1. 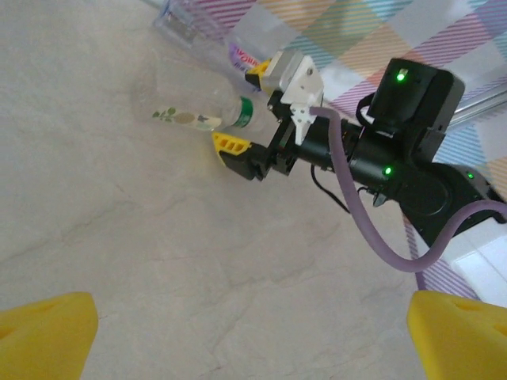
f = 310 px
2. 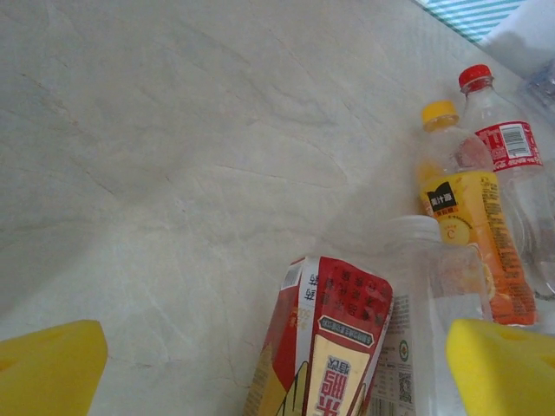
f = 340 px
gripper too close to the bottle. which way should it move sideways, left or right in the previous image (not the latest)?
Right.
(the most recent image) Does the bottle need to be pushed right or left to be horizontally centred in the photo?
Left.
